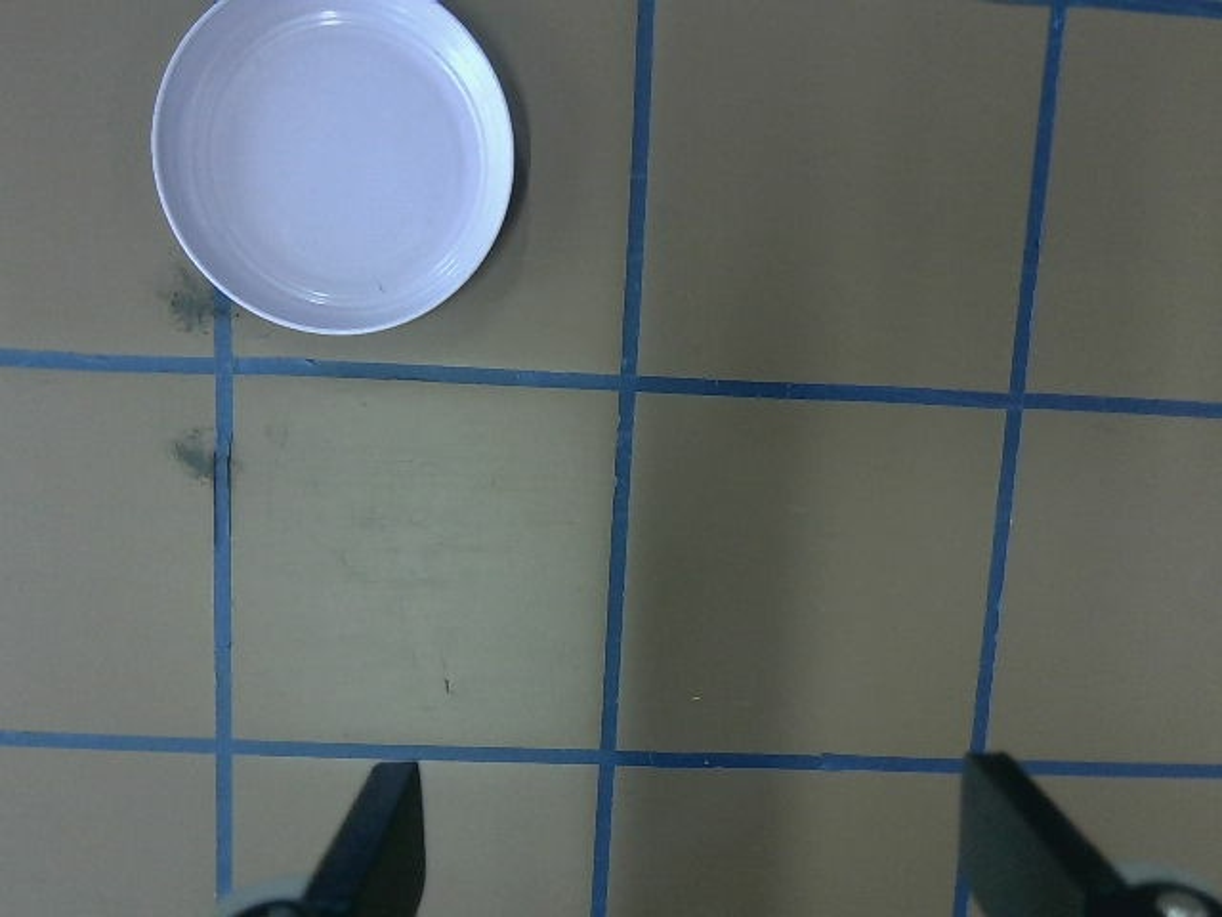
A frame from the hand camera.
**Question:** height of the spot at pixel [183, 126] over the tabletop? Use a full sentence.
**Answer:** The spot at pixel [183, 126] is 0.016 m above the tabletop.

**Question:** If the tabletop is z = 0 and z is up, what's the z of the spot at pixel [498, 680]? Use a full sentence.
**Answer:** Measured up from the tabletop, the spot at pixel [498, 680] is at 0.000 m.

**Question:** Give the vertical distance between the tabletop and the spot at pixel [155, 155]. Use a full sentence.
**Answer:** Measured up from the tabletop, the spot at pixel [155, 155] is at 0.027 m.

